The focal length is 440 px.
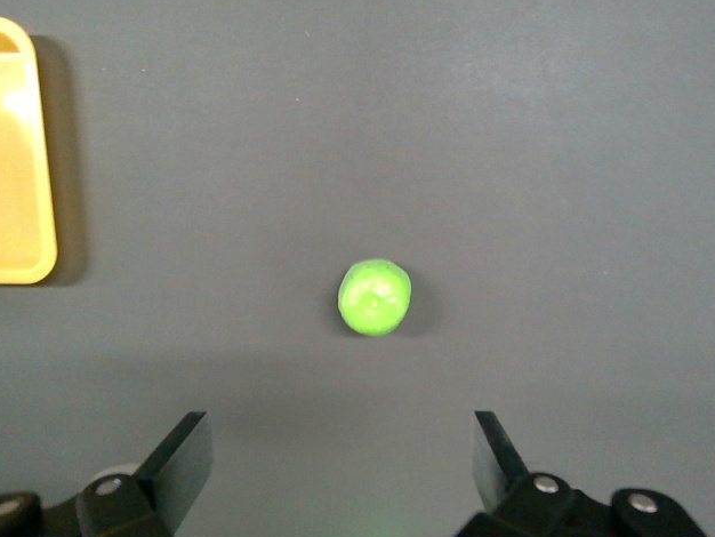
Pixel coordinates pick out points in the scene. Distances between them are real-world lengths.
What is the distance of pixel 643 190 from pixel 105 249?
578 millimetres

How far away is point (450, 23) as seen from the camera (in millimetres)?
434

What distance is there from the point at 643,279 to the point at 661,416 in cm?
15.8

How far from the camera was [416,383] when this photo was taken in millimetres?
493

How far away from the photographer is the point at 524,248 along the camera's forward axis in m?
0.462

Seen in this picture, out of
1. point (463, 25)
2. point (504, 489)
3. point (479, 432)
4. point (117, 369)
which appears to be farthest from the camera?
point (117, 369)

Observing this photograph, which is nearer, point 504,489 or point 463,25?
point 504,489

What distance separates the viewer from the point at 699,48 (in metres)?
0.422

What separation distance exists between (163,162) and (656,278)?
536mm

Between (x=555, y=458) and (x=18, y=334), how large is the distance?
25.08 inches

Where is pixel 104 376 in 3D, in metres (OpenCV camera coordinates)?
(-0.297, 0.127, 0.516)

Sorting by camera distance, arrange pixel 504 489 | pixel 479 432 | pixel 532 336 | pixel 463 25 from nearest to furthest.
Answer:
pixel 504 489 < pixel 479 432 < pixel 463 25 < pixel 532 336

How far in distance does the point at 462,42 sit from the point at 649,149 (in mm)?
217

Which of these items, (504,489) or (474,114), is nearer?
(504,489)

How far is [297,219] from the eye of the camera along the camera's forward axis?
474 mm

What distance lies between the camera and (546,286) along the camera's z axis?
467 mm

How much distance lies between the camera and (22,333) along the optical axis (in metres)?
0.514

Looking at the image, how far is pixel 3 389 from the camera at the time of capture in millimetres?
527

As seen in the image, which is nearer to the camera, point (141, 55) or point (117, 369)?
point (141, 55)

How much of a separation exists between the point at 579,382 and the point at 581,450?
0.270ft

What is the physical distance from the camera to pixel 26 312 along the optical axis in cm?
51.0

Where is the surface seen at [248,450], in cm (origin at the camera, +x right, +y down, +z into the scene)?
(-12.8, 21.5, 51.8)

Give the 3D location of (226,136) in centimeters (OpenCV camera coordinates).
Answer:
(-13.7, -13.9, 46.5)
